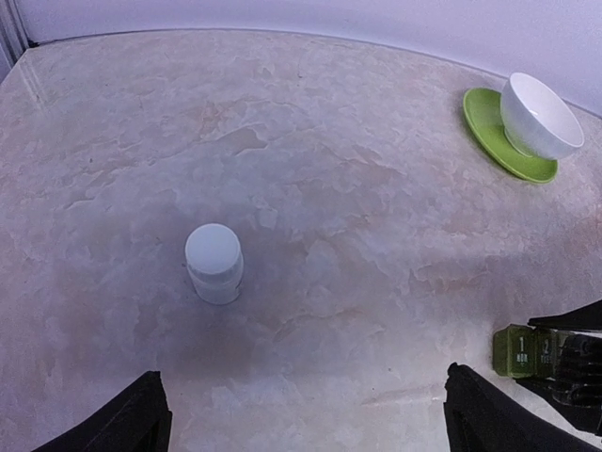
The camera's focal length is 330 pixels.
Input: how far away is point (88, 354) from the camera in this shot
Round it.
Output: 18 centimetres, roughly.
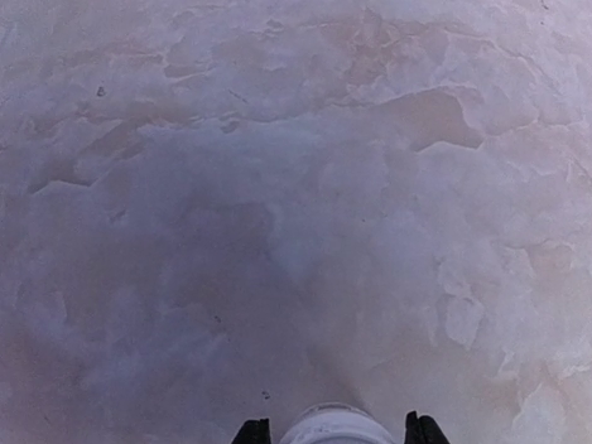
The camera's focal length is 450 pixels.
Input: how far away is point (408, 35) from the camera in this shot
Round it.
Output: 18 centimetres, roughly.
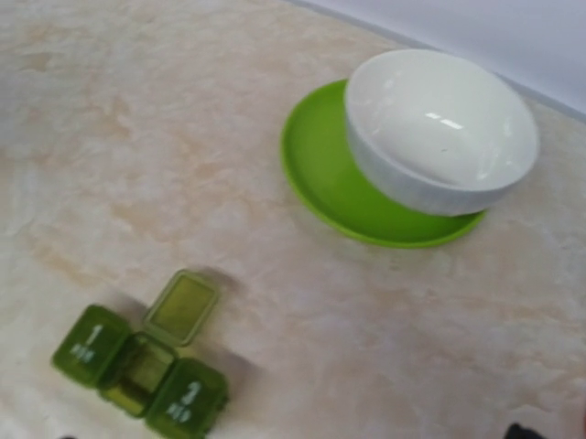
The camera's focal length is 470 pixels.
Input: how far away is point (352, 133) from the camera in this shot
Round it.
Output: 26 centimetres, roughly.
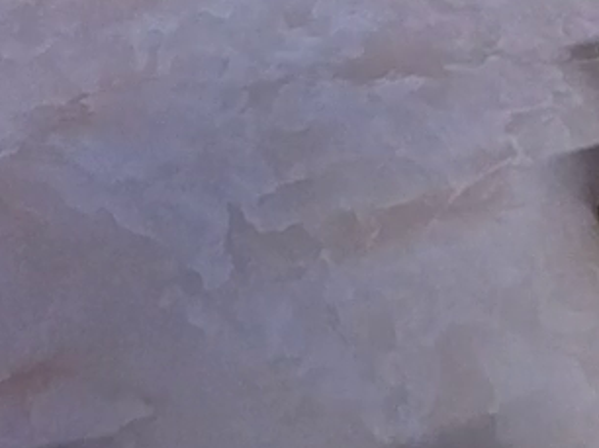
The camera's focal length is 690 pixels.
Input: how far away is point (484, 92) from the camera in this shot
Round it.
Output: 19 centimetres, roughly.
